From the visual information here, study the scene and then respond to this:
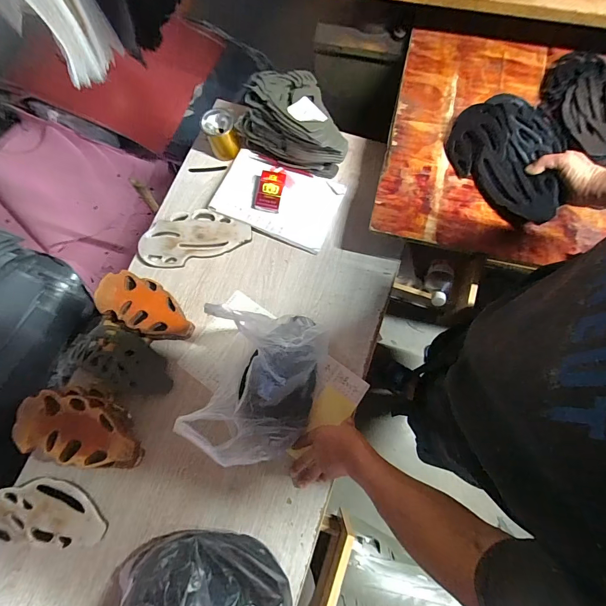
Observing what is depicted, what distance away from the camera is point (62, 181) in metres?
1.480

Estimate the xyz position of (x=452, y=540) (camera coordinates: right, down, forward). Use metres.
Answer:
(0.151, 0.240, 0.352)

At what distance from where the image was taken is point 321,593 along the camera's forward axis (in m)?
0.711

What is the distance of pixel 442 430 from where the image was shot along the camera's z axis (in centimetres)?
54.8

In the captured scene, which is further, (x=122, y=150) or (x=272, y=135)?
(x=122, y=150)

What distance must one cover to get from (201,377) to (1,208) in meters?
1.376

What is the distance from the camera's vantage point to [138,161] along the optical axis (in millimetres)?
1559

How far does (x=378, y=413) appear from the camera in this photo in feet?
4.529

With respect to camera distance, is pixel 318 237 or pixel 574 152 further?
pixel 318 237

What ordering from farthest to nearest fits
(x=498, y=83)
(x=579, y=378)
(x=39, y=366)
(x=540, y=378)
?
(x=39, y=366)
(x=498, y=83)
(x=540, y=378)
(x=579, y=378)

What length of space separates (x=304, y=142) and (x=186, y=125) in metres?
0.948

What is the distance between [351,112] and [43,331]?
1199 millimetres

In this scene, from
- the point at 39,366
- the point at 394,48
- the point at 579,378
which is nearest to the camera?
the point at 579,378

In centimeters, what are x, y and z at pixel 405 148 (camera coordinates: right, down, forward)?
(20.5, -30.9, 69.5)

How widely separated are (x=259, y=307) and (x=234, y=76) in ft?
4.142

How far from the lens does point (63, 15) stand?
0.830ft

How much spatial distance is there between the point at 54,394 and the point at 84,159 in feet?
4.210

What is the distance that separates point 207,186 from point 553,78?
0.766 m

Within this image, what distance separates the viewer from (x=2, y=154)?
1.476 m

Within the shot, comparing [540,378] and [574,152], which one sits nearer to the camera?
[540,378]

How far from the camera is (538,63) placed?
0.735m

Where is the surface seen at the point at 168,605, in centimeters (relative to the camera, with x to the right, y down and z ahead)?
(-19.0, 42.6, 49.1)

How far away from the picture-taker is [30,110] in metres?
1.492
